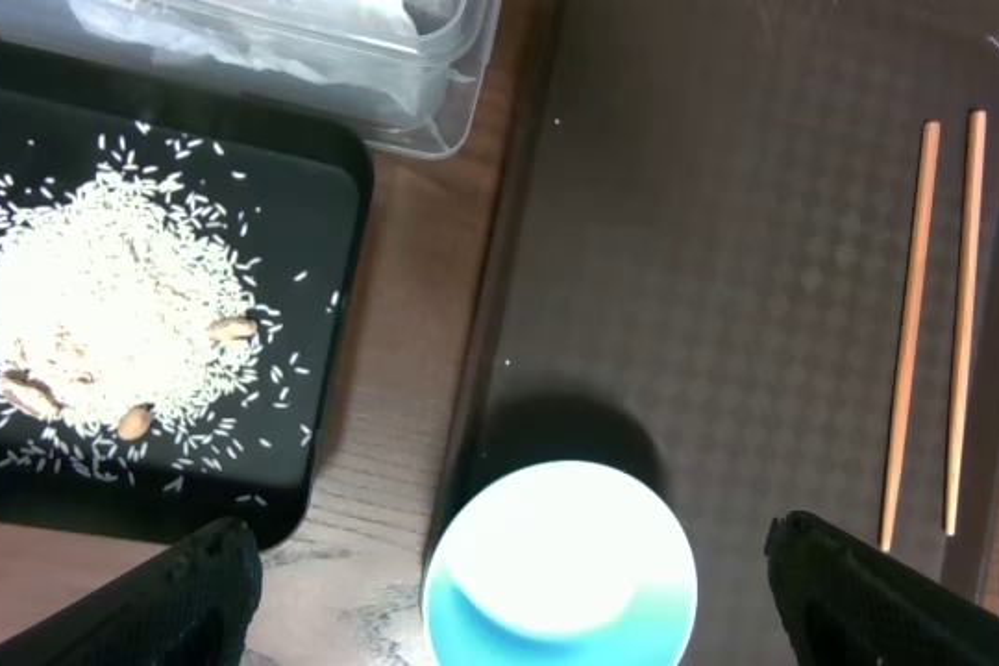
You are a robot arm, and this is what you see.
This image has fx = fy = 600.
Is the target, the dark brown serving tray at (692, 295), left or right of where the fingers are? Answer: right
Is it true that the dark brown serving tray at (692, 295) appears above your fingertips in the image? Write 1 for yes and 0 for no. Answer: 1
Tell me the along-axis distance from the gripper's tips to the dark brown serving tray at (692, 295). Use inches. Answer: about 8.8 in
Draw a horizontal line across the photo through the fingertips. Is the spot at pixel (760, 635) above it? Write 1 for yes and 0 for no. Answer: 0
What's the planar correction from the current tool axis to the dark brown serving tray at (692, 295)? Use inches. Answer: 3.8 in right; 1.9 in down
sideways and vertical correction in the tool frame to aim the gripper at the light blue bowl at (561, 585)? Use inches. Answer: 1.0 in right; 6.7 in down
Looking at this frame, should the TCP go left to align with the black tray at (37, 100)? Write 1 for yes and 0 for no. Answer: 1
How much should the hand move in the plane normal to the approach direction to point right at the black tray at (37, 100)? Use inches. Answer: 8.5 in left; 1.9 in up
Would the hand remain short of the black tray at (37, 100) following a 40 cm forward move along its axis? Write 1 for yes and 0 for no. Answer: 0
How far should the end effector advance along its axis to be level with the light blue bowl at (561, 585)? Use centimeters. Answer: about 14.1 cm
